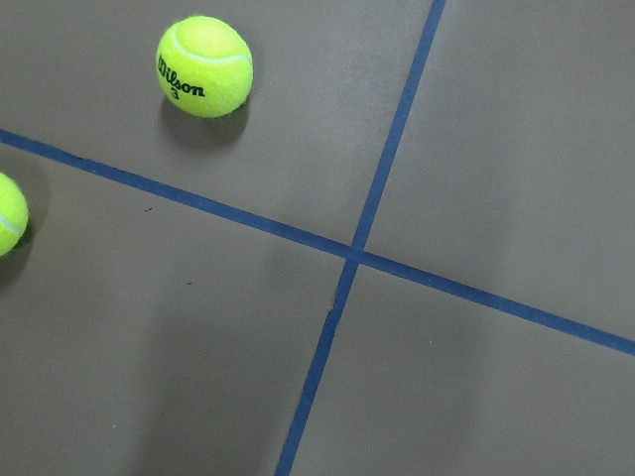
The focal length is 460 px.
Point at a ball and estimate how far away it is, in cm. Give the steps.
Position in the image: (203, 59)
Edges: (157, 66), (252, 66)
Span in the image = 252 − 157 = 95 px
Actual span ≈ 6.4 cm
Distance from the camera = focal length × actual span ÷ span in the image = 460 × 6.4 ÷ 95 = 31.0 cm
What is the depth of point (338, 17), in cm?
37.4
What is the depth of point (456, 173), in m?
0.36
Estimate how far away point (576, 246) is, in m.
0.35
